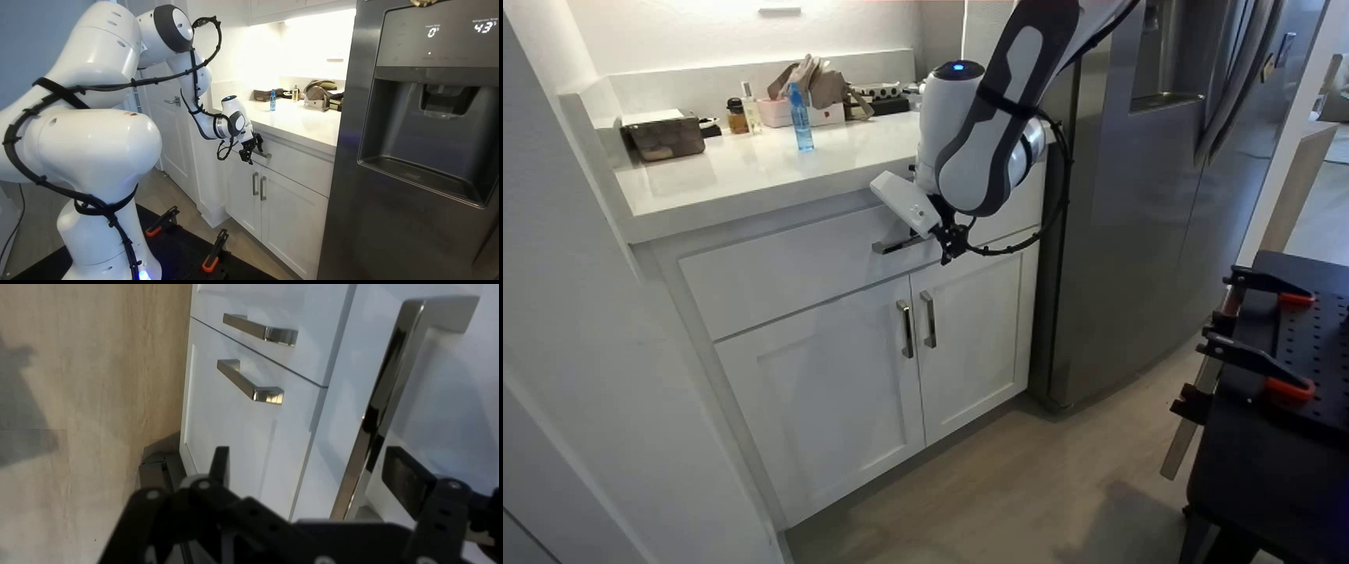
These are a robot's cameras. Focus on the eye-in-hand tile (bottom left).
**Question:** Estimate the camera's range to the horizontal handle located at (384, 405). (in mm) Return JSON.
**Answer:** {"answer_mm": 145}

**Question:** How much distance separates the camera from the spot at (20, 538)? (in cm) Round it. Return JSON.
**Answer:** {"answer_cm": 90}

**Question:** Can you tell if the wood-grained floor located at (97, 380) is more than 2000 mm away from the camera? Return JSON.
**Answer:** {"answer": false}

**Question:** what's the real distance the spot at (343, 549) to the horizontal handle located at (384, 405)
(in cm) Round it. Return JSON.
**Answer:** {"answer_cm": 9}

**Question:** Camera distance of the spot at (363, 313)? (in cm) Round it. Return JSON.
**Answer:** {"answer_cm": 19}

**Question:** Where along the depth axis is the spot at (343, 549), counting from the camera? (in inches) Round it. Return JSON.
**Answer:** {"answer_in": 3}

